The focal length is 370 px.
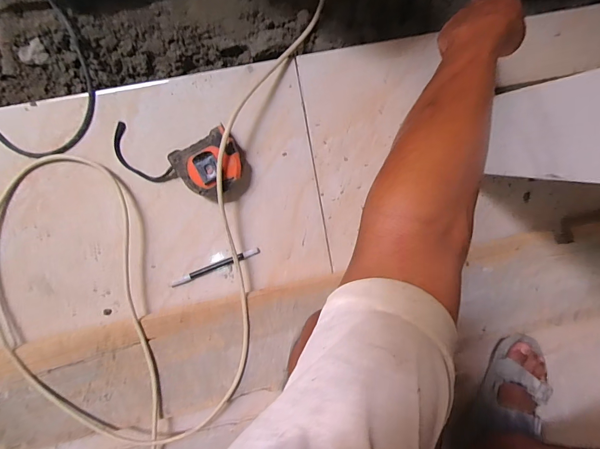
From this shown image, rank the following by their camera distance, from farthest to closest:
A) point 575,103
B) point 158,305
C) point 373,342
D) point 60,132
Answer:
point 158,305 → point 60,132 → point 575,103 → point 373,342

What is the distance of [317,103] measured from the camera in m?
0.538

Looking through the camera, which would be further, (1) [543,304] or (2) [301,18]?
(1) [543,304]

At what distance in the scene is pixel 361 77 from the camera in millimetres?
537

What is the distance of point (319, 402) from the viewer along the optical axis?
0.593ft

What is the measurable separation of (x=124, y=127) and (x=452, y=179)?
0.455 meters

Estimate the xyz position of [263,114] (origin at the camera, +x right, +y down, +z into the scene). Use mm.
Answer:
(-52, -159, 532)

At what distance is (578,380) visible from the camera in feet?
2.149

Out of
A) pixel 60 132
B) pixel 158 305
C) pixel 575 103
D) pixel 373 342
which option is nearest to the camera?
pixel 373 342

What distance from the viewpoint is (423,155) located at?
24.6cm

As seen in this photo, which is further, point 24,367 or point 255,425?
point 24,367

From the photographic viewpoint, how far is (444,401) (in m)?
0.195

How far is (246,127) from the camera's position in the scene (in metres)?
0.528

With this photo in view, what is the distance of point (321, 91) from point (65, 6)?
1.237 feet

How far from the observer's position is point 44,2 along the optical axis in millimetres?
531

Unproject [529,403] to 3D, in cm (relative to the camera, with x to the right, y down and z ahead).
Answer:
(37.3, 29.2, 60.2)

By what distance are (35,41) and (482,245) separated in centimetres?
73.3

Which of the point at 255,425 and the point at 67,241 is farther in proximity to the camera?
the point at 67,241

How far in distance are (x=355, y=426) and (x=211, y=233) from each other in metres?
0.418

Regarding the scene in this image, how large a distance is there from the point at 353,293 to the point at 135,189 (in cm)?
42.3

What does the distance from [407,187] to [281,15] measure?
1.411 feet

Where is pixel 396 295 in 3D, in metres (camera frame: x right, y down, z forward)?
(0.053, 0.039, 0.202)

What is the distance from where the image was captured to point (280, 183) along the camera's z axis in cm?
55.2
